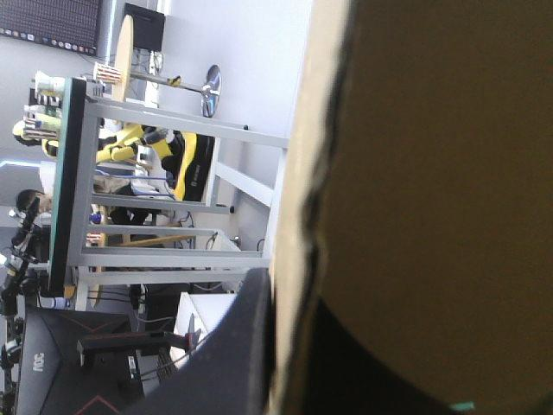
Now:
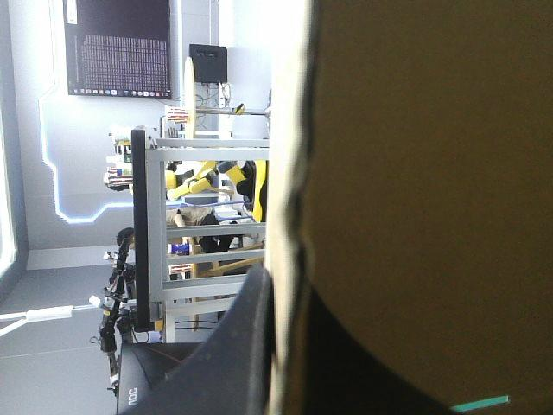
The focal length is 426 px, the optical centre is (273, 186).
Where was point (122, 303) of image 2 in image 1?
[30, 265]
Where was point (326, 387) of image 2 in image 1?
on the gripper
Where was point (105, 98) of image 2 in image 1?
[20, 41]
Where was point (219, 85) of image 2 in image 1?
[151, 52]
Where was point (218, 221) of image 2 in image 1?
[135, 195]
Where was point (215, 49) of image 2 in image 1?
[153, 14]
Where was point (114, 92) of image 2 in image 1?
[31, 37]
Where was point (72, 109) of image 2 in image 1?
out of view
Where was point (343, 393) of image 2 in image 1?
on the gripper
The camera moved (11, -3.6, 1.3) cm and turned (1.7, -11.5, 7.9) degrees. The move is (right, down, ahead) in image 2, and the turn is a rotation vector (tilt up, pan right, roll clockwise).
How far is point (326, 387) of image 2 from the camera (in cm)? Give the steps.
In image 1: it moves with the camera, so can't triangulate
Depth by eye ~ 6.4 cm
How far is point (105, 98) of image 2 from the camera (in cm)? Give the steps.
In image 1: (20, 41)
Lens distortion: small
Corrected for the turn = (20, 41) rotated by (-1.7, 11.5, -7.9) degrees = (112, 95)
Disparity in x = 112 - 105 = 7 px, too small to triangulate
Depth by eye ~ 657.7 cm
